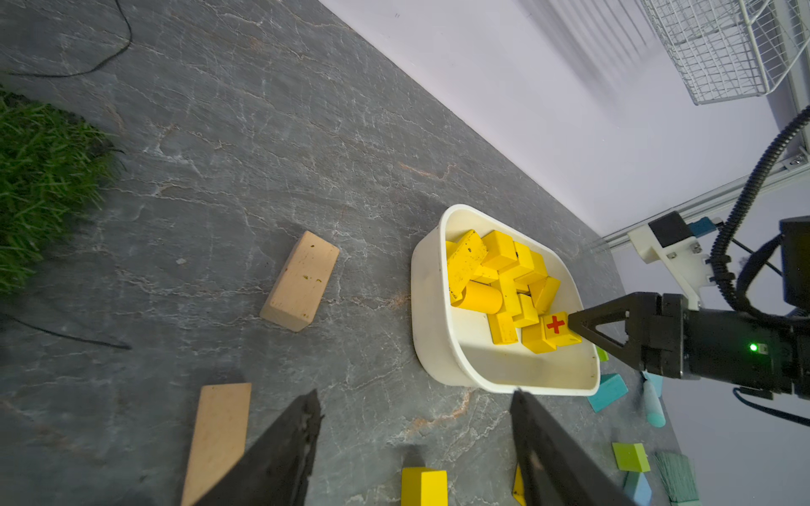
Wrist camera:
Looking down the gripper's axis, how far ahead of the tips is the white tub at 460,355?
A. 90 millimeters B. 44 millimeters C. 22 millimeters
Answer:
A. 90 millimeters
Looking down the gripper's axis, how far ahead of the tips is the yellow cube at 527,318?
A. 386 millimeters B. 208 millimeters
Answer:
B. 208 millimeters
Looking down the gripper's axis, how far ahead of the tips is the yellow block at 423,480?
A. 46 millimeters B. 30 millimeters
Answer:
A. 46 millimeters
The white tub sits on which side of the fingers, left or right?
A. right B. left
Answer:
A. right
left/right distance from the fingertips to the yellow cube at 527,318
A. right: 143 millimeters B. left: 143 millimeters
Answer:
A. right: 143 millimeters
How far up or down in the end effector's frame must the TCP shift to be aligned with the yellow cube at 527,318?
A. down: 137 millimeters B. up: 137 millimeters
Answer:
A. down: 137 millimeters
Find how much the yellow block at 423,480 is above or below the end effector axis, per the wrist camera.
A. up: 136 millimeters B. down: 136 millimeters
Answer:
B. down: 136 millimeters
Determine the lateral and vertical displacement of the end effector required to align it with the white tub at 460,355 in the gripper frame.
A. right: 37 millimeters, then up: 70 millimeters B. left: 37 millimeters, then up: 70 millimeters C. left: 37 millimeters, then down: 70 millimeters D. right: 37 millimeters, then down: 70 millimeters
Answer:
D. right: 37 millimeters, then down: 70 millimeters
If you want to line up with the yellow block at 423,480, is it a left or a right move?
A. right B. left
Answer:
A. right
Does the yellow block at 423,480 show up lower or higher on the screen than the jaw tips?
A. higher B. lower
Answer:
B. lower
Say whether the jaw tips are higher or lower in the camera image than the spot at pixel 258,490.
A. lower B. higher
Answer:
B. higher
